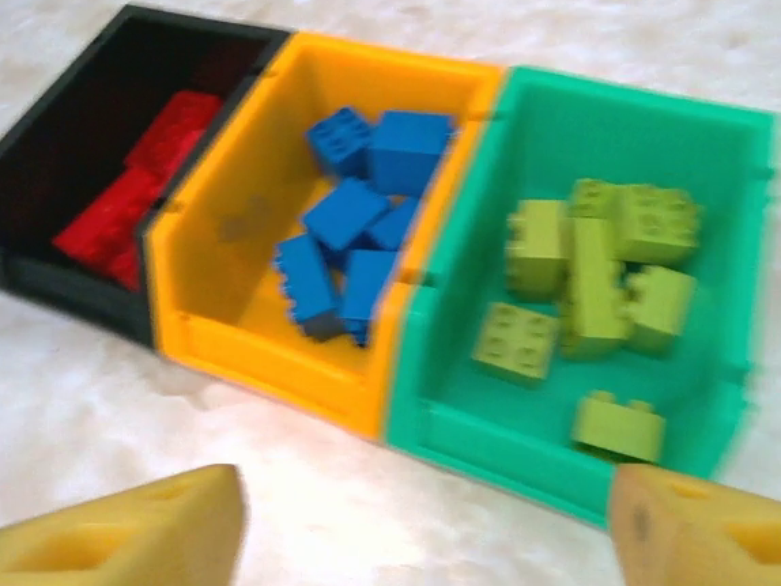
Of the orange-yellow bin @ (261, 352) and the green bin @ (506, 435), the one farther from the camera is the orange-yellow bin.
